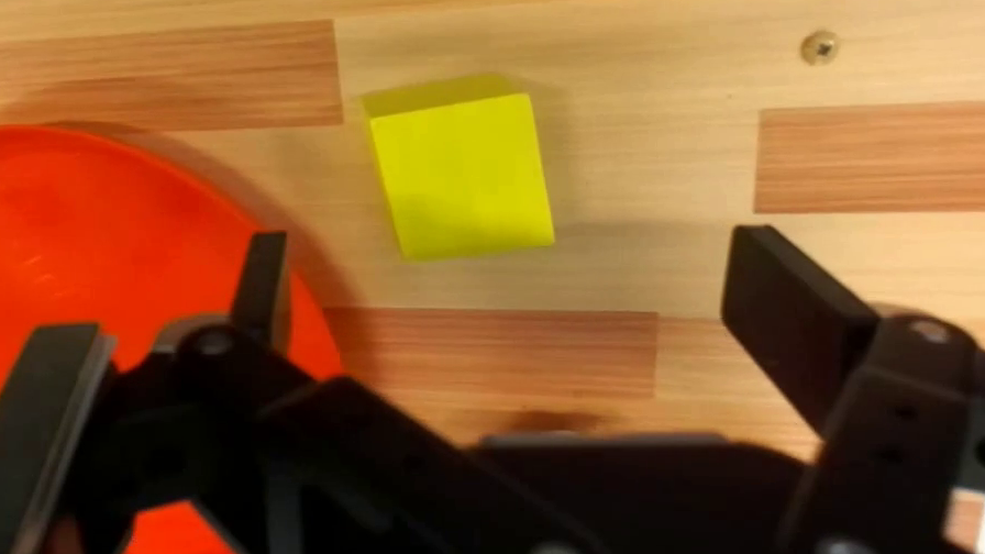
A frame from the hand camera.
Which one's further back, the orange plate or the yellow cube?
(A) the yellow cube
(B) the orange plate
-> B
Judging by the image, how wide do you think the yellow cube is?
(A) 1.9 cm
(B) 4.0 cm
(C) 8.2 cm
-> B
